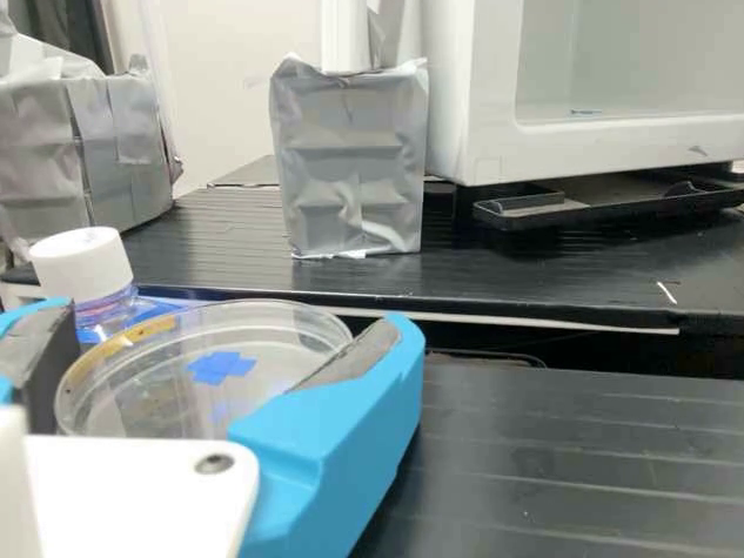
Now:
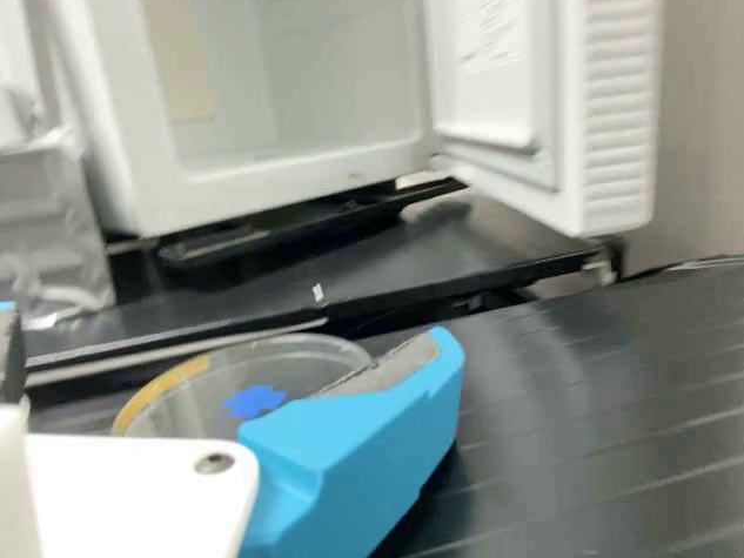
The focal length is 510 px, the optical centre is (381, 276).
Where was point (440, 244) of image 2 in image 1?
out of view
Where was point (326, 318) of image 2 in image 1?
[677, 329]
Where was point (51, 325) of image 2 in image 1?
[361, 258]
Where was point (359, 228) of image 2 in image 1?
[682, 215]
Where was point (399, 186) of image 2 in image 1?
[736, 171]
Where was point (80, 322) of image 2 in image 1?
[386, 261]
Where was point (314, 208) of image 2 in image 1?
[630, 181]
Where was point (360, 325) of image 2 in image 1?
[719, 348]
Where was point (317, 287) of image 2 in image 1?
[660, 284]
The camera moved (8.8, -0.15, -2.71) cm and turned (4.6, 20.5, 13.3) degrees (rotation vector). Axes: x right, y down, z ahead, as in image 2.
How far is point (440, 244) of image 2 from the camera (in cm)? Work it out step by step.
Match in image 1: out of view, so can't triangulate
Estimated depth ≈ 40.7 cm
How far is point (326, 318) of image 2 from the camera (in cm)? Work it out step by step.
Match in image 1: (677, 329)
Lens distortion: small
Without the rotation = (677, 329) rotated by (-4.6, -20.5, -13.3) degrees = (478, 320)
Disparity in x = 478 - 326 = 152 px
Pixels from centre = 478 - 381 = 97 px
Depth = (focal length × move right - pixels from centre × move ahead) / disparity = (510 × 8.8 - 97 × (-2.71)) / 152 = (4488 - (-262.87)) / 152 = 4750.87 / 152 = 31.3 cm
